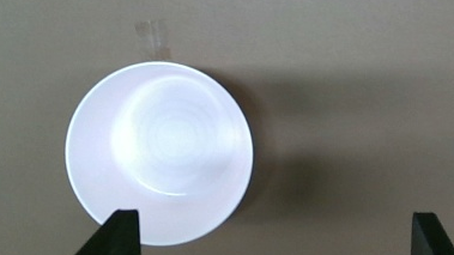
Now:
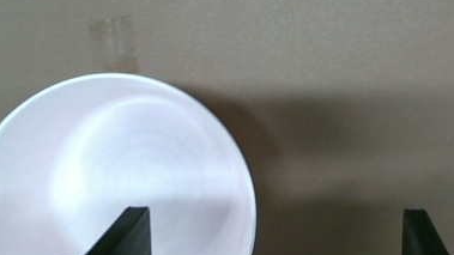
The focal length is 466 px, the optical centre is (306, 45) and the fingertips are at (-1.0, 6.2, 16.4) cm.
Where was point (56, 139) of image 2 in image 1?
[116, 105]
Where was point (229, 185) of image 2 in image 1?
[235, 137]
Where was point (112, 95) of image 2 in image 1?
[152, 75]
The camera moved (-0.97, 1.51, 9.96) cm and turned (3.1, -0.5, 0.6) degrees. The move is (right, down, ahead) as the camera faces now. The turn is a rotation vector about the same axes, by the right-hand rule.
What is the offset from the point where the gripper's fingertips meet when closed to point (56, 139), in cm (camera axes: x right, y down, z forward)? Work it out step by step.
Match in image 1: (116, 105)
Lens distortion: small
Without the rotation = (116, 105) rotated by (-3.1, 0.5, -0.6) degrees = (120, 133)
Disparity in x = 120 - 56 = 64 px
Pixels from centre = 120 - 306 = -186 px
Depth = (focal length * move right - pixels from centre * move ahead) / disparity = (466 * (-0.97) - (-186) * 9.96) / 64 = (-452.02 - (-1852.56)) / 64 = 1400.54 / 64 = 21.9 cm
Right of the camera ≈ -11.9 cm
Down from the camera ≈ 4.4 cm
From the fingertips = (right, down, depth) - fingertips = (-11.9, 4.4, 21.9) - (-1.0, 6.2, 16.4) = (-10.9, -1.8, 5.5) cm
Would the fingertips close on that exact spot? no
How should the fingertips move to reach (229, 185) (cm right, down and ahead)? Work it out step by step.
Match in image 1: (235, 137)
Lens distortion: small
Without the rotation = (235, 137) rotated by (-3.1, 0.5, -0.6) degrees = (239, 164)
Disparity in y = 164 - 185 = -21 px
Pixels from centre = 164 - 45 = 119 px
Depth = (focal length * move down - pixels from centre * move ahead) / disparity = (466 * 1.51 - 119 * 9.96) / (-21) = (703.66 - 1185.24) / (-21) = -481.58 / (-21) = 22.9 cm
Right of the camera = (x - centre x) * depth / focal length = (229 - 306) * 22.9 / 466 = -3.8 cm
Down from the camera = (y - centre y) * depth / focal length = (185 - 45) * 22.9 / 466 = 6.9 cm
From the fingertips = (right, down, depth) - fingertips = (-3.8, 6.9, 22.9) - (-1.0, 6.2, 16.4) = (-2.8, 0.7, 6.5) cm
Would the fingertips close on that exact spot? no
